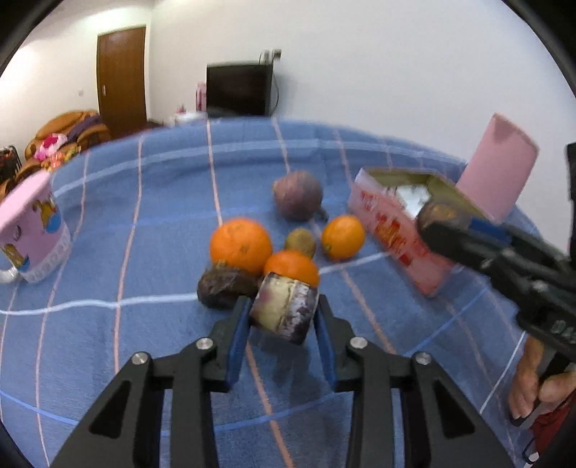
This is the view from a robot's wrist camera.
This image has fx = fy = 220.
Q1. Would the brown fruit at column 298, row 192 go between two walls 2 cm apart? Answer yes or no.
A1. No

